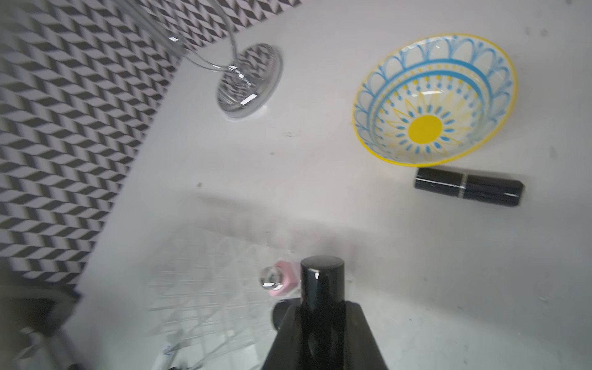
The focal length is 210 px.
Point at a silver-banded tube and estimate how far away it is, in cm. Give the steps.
Pixel: (467, 187)
Endpoints: (466, 199), (470, 174)
Apparent span = √((470 - 466)² + (199 - 174)²) = 25 px
Physical span ≈ 1.9 cm
Depth = focal length × physical span / apparent span = 210 × 1.9 / 25 = 16.0 cm
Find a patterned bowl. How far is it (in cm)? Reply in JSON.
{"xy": [481, 80], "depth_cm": 17.0}
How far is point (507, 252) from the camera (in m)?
0.16
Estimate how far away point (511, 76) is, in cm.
15.0
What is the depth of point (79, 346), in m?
0.37
